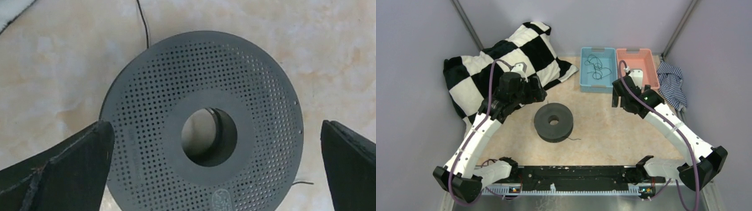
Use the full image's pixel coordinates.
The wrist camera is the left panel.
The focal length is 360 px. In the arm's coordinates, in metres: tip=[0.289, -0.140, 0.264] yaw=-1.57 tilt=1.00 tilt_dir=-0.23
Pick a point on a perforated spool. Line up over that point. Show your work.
Perforated spool: pixel (249, 86)
Spot straight below the gripper: (149, 116)
Offset right in the picture ≈ 0.096 m
Offset up in the picture ≈ 0.029 m
Picture right, in the arm's axes = (cos(yaw), sin(yaw)) = (cos(-1.57), sin(-1.57)) = (0.001, -1.000)
Picture up, in the arm's axes = (-sin(yaw), cos(yaw)) = (1.000, 0.001)
Move = offset right × picture right + offset up × picture up = 0.096 × (0.001, -1.000) + 0.029 × (1.000, 0.001) = (0.029, -0.096) m
Goal = tip + move = (0.289, -0.140) + (0.029, -0.096) = (0.318, -0.236) m
Length of the move = √(0.029² + (-0.096)²) = 0.100 m
Lined up before the move (within 0.02 m)? 0.100 ≥ 0.02, so no
